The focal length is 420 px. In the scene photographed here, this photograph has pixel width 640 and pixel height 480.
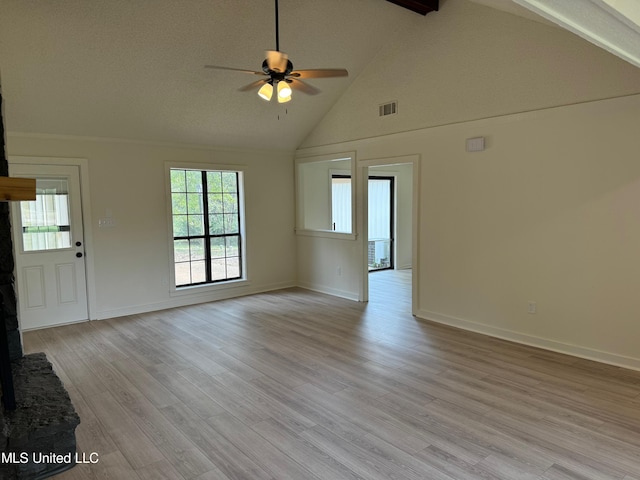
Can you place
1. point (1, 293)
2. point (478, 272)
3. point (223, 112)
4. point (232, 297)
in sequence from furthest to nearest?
1. point (232, 297)
2. point (223, 112)
3. point (478, 272)
4. point (1, 293)

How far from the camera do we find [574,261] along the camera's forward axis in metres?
4.11

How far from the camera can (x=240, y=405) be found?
3.26 metres

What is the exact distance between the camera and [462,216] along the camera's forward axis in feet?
16.2

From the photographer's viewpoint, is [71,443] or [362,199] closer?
[71,443]

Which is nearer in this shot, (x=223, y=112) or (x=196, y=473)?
(x=196, y=473)

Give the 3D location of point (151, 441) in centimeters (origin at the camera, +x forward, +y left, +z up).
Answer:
(279, 111, -133)

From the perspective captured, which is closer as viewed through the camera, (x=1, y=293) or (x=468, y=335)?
(x=1, y=293)

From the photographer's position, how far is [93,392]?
3518 mm

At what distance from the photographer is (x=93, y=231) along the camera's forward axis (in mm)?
5523

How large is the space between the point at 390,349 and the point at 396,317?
120 cm

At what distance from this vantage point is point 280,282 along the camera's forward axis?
24.6ft

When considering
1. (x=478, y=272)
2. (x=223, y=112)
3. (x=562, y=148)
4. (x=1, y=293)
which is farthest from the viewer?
(x=223, y=112)

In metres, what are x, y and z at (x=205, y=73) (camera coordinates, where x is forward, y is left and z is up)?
(4.90, 1.33, 1.93)

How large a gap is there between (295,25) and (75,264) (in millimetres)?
4022

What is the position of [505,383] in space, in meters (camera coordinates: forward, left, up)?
(3.56, -1.57, -1.21)

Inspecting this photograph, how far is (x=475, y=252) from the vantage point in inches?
191

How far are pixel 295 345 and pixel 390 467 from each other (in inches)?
87.2

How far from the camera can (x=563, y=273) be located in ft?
13.7

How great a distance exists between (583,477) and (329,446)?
1.46 meters

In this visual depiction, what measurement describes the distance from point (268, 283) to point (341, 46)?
396 centimetres

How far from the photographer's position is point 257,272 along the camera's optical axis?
7.17 meters

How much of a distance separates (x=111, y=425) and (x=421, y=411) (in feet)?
7.33
